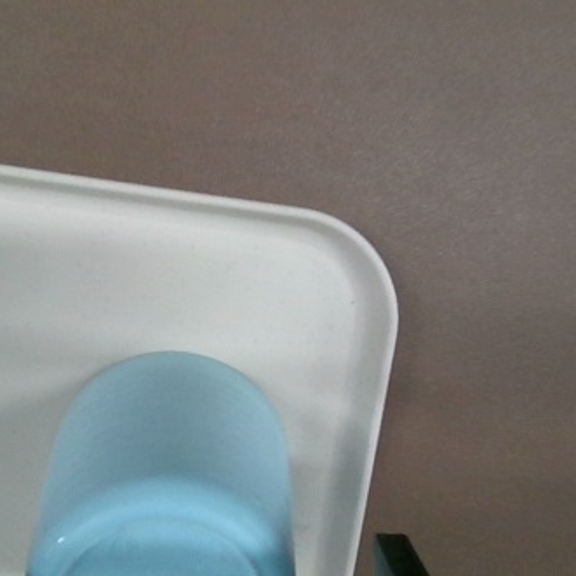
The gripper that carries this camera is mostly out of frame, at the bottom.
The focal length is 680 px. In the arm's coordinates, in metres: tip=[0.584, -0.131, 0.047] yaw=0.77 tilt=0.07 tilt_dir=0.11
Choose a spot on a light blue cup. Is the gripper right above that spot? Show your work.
Light blue cup: at (164, 538)
Spot straight below the gripper: (177, 549)
Error right in the picture ≈ -0.002 m
Error up in the picture ≈ 0.021 m
Picture right, in the arm's axes = (cos(yaw), sin(yaw)) = (cos(0.77), sin(0.77)) = (0.718, 0.696)
Picture up, in the arm's axes = (-sin(yaw), cos(yaw)) = (-0.696, 0.718)
Move = error right × picture right + error up × picture up = -0.002 × (0.718, 0.696) + 0.021 × (-0.696, 0.718) = (-0.016, 0.014) m
Target = tip + move = (0.584, -0.131) + (-0.016, 0.014) = (0.568, -0.117) m
Distance to move = √((-0.016)² + 0.014²) = 0.021 m
Lined up (within 0.02 m)? 0.021 ≥ 0.02, so no
